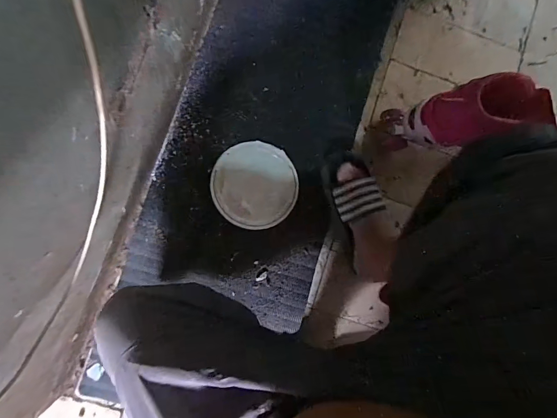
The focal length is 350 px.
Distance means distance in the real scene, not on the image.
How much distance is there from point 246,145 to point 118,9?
377mm

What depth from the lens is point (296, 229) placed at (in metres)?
0.749

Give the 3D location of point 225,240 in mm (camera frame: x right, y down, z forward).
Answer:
(-111, 64, 722)

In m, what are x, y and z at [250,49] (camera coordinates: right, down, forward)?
(-0.062, -0.348, 0.767)

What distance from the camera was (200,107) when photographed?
0.739m

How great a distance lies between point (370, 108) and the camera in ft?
2.603

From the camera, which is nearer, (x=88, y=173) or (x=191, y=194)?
(x=88, y=173)

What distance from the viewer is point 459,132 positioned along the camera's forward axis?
59.6cm

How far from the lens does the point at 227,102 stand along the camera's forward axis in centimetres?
75.0

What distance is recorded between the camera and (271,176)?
73.2 centimetres

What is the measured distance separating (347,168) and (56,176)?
0.478 meters

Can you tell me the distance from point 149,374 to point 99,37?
406 millimetres

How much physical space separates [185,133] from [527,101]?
0.598 m

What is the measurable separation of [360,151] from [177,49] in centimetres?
42.7

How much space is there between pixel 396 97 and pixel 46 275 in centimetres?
74.8

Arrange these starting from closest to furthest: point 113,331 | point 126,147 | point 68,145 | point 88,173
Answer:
point 68,145 → point 88,173 → point 113,331 → point 126,147

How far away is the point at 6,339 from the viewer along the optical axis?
0.384 meters

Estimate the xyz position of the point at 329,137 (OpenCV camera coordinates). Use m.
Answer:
(0.110, -0.156, 0.778)

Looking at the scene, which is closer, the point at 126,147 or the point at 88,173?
the point at 88,173

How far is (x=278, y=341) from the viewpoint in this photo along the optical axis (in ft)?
2.363

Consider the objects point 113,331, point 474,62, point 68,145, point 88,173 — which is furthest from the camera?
point 474,62

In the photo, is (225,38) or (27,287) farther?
(225,38)

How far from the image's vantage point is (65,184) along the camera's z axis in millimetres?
388
